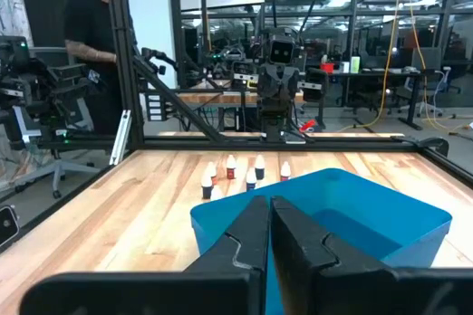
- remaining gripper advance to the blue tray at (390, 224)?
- About 24.7 cm
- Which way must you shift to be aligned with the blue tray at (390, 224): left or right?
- Right
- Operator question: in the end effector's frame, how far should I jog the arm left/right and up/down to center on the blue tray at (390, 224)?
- Right by 18.5 cm, down by 16.3 cm
